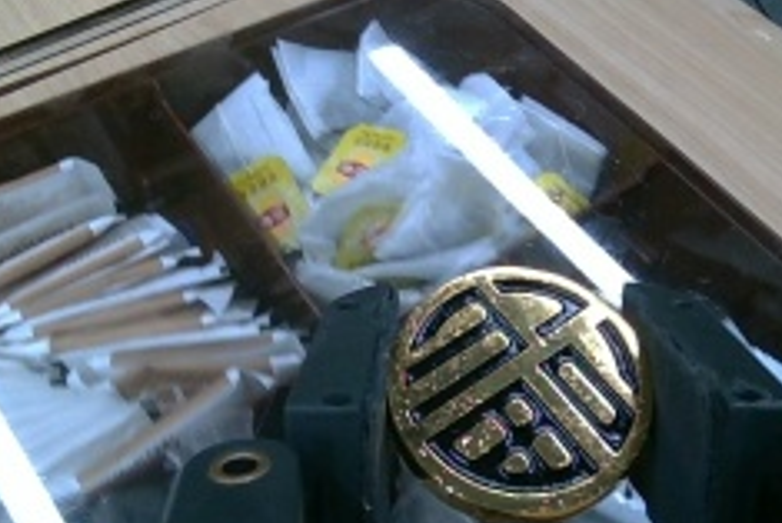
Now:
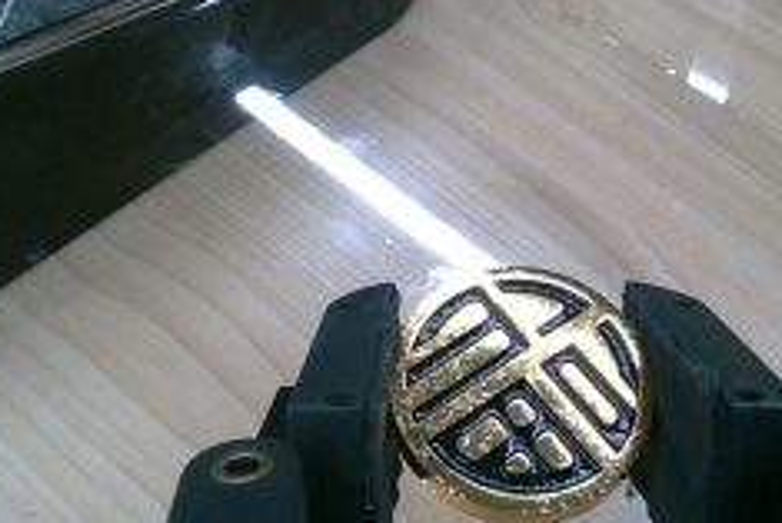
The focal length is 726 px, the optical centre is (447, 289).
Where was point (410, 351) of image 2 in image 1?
moved
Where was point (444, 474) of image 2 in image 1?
moved
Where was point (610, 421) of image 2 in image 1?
moved
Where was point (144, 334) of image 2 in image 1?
out of view
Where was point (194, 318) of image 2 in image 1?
out of view
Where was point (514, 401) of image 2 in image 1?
moved
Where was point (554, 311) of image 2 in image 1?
moved
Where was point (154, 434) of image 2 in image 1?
out of view
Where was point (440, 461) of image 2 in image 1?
moved
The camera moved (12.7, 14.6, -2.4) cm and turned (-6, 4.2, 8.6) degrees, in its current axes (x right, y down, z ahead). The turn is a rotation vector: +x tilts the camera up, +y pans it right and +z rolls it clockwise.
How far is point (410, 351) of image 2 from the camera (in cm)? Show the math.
Match in image 1: it moved, so can't triangulate
Depth by eye: about 8.9 cm
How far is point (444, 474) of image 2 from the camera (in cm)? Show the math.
Match in image 1: it moved, so can't triangulate
Depth by eye: about 8.3 cm
